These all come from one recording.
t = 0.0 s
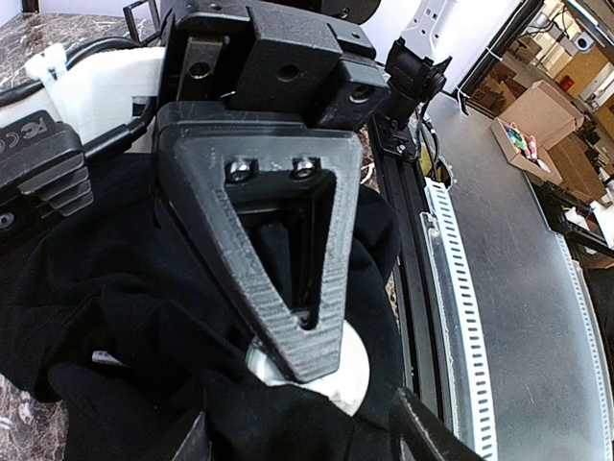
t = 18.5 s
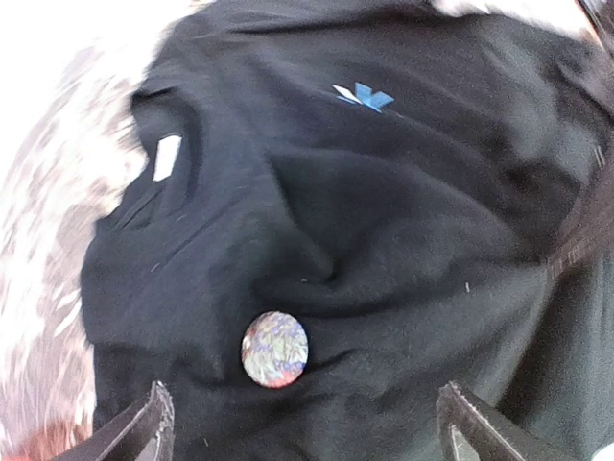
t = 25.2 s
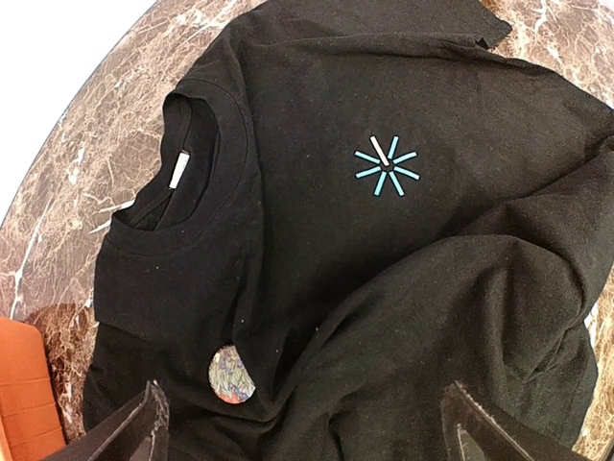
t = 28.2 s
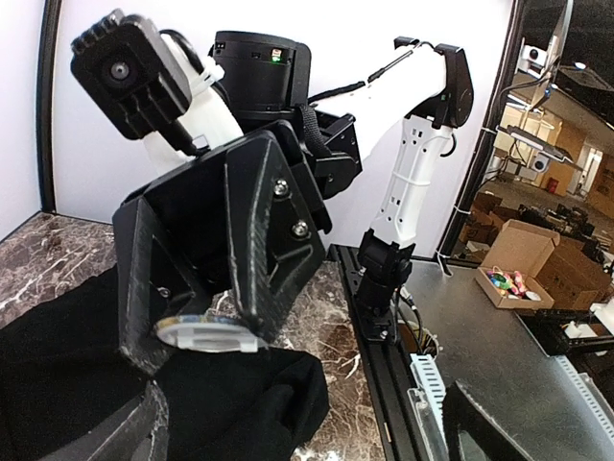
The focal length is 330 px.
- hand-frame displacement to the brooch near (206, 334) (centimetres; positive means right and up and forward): [-3, 2, 1]
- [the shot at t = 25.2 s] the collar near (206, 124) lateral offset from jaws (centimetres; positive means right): -8
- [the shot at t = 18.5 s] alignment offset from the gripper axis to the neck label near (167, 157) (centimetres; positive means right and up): [-11, 4]
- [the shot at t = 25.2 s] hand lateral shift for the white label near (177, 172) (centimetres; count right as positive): -11
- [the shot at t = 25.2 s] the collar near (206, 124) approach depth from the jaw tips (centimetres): 22
